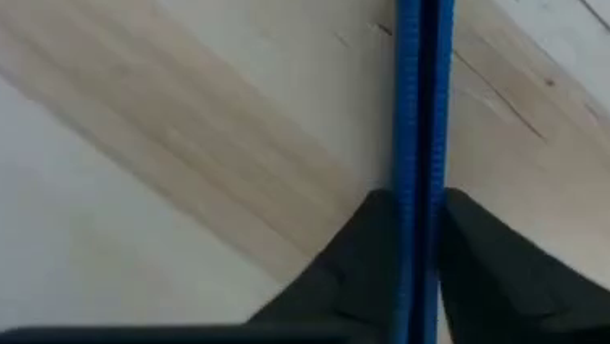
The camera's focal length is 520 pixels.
<question>Distance of the thin blue slotted stick at column 426, row 52 from the lens?</question>
<answer>~7.6 cm.</answer>
<question>Distance of the surface at column 417, row 181 from the lens?</question>
<answer>~8.3 cm.</answer>
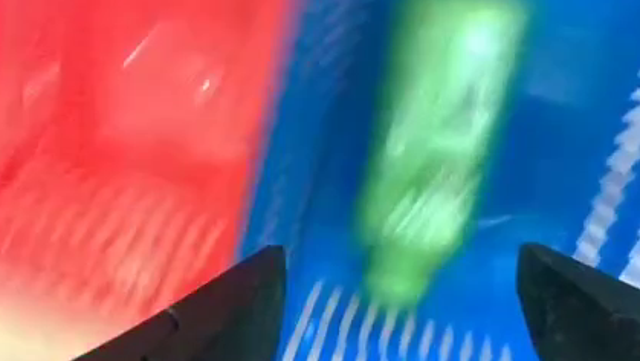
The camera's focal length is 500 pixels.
<question>Distance of the bright green tube at column 437, row 144 from the lens?</question>
<answer>~14.1 cm.</answer>
<question>Distance of the surface at column 188, row 277 from the lens?</question>
<answer>~20.1 cm.</answer>
